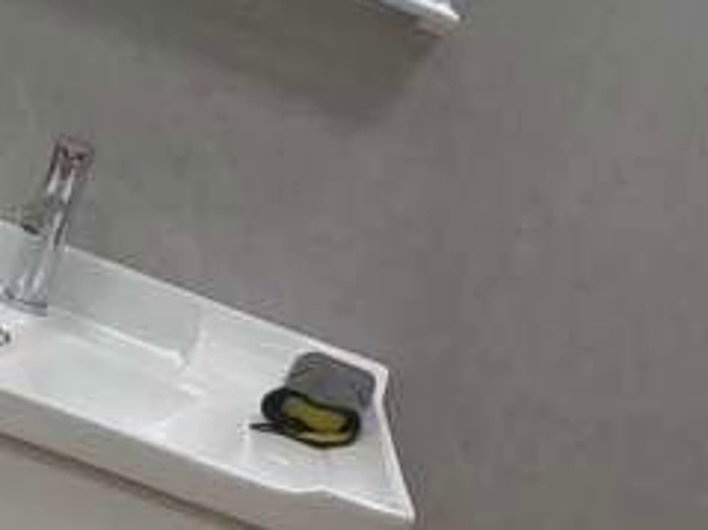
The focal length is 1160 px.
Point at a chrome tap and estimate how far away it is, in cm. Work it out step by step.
Position in the image: (45, 214)
Opposite edges: (18, 306), (68, 141)
Apparent size = √((68 - 18)² + (306 - 141)²) = 172 px
True size ≈ 18.2 cm
Depth = focal length × true size / apparent size = 1160 × 18.2 / 172 = 122.7 cm
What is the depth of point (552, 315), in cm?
129.1
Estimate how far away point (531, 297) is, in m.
1.287
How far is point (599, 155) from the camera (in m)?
1.248
